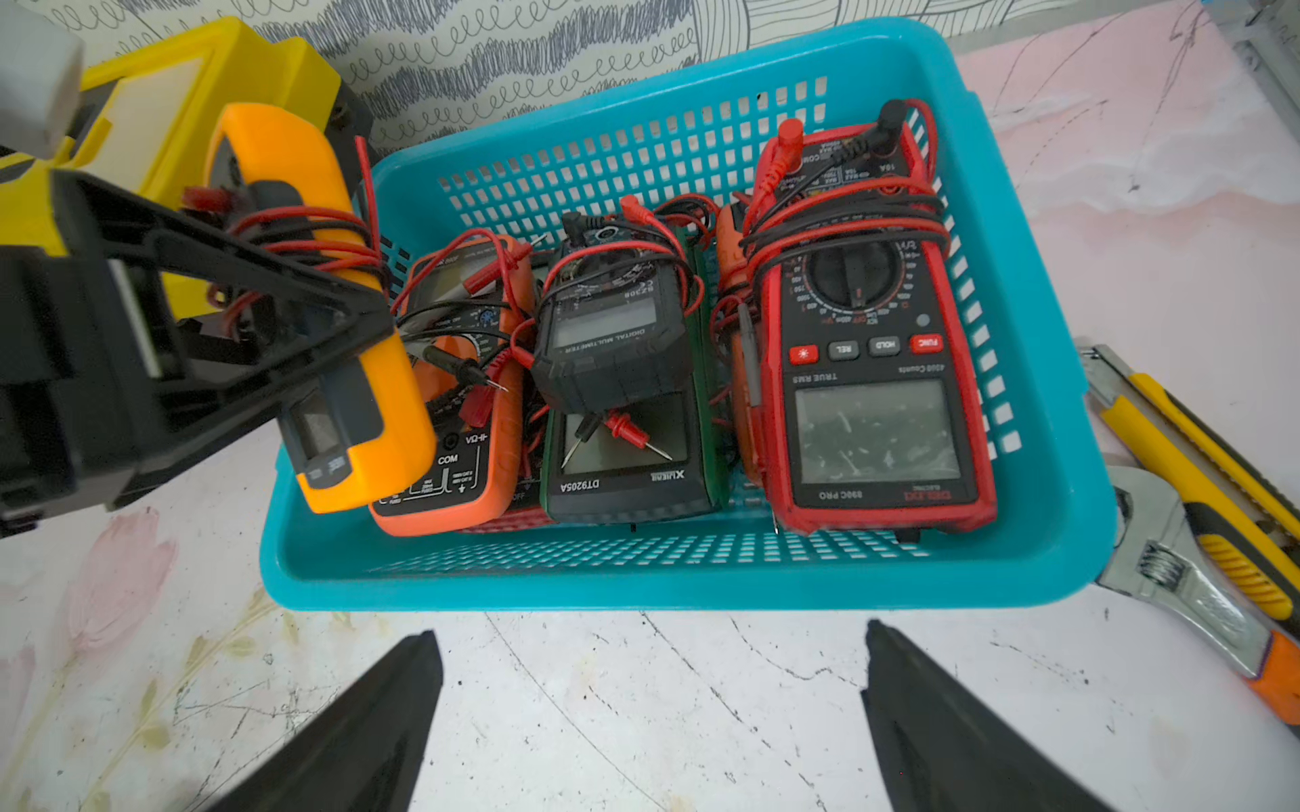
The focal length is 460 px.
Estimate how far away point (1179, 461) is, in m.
0.215
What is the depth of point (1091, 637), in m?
0.214
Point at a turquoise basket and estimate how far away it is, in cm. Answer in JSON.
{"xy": [674, 133], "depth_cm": 27.8}
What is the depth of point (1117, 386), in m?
0.234
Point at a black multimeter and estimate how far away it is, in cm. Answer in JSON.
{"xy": [611, 350], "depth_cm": 17.9}
